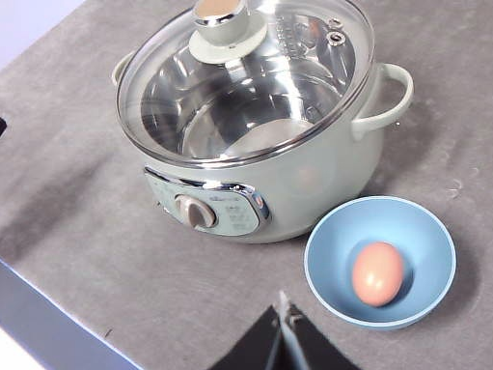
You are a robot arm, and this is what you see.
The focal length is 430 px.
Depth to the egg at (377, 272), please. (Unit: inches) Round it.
14 inches
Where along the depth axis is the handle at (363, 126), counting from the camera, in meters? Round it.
0.35 meters
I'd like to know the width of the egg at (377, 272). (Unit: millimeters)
42 millimeters
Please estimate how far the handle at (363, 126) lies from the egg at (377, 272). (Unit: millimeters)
123 millimeters
